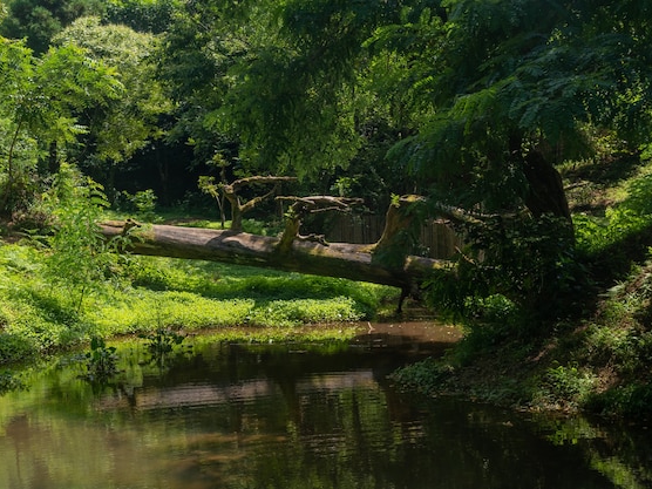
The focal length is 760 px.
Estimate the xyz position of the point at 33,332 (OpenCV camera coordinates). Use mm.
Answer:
(-4393, 1321, 11353)

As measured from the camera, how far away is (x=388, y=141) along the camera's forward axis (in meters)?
24.4

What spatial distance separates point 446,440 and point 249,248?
9.55 metres

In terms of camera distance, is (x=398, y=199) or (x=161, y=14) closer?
(x=398, y=199)

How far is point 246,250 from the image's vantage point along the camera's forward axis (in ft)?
50.4

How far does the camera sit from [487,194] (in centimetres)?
853

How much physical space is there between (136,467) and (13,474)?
0.92 m

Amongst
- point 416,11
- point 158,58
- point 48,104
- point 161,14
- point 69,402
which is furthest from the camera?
point 161,14

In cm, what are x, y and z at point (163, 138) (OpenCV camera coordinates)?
(-666, -433, 3102)

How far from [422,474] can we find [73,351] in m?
7.72

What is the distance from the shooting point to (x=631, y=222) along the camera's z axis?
10.00 metres

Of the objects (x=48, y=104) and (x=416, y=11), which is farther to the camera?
(x=48, y=104)

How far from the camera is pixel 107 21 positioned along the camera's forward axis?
39.5m

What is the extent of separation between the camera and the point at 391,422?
22.9ft

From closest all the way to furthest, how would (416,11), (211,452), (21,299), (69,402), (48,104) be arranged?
(211,452) → (69,402) → (416,11) → (21,299) → (48,104)

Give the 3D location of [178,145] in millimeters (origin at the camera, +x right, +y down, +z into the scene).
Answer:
(-6204, -4152, 31881)

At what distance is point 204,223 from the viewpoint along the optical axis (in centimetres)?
2627

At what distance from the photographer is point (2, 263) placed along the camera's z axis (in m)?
13.9

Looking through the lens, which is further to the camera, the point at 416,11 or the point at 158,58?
the point at 158,58

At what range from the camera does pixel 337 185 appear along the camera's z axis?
851 inches

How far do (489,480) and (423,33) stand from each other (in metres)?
5.67

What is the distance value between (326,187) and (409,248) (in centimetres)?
1570

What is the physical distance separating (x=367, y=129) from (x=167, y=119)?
10.8 m
